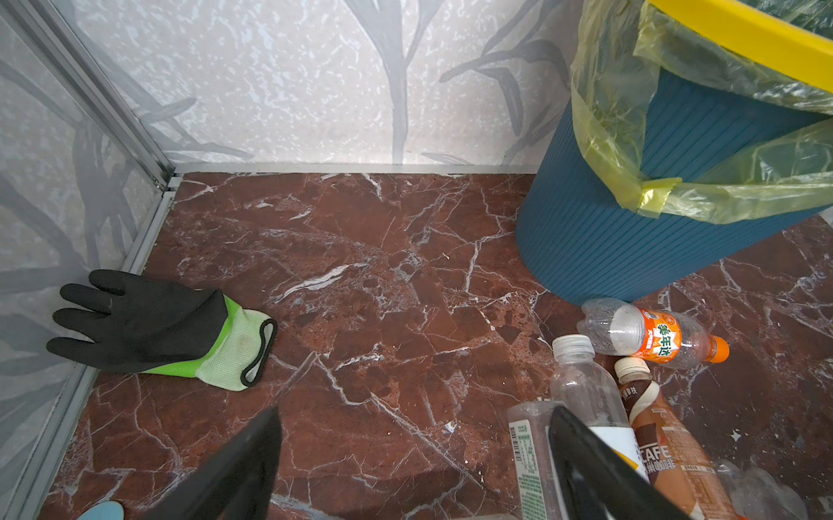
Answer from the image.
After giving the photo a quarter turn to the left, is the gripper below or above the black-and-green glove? above
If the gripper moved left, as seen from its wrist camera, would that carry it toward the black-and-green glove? yes
